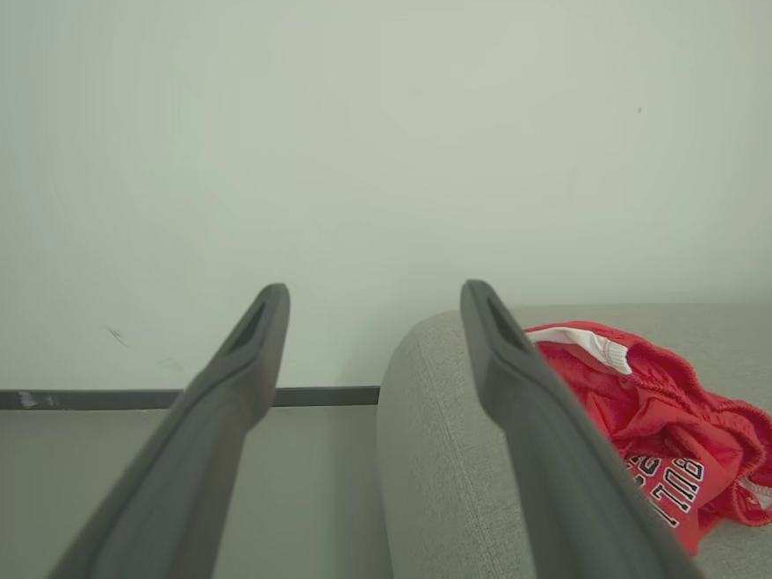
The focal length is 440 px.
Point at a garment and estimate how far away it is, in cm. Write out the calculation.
Pixel: (677, 432)
Endpoints: (614, 329), (759, 526)
Size in pixels = √((759 - 614)² + (526 - 329)²) = 245 px
Real size ≈ 15.8 cm
Distance = focal length · real size / size in pixels = 440 · 15.8 / 245 = 28.4 cm
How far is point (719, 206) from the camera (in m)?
0.716
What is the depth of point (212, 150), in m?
0.651
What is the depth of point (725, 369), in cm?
45.1
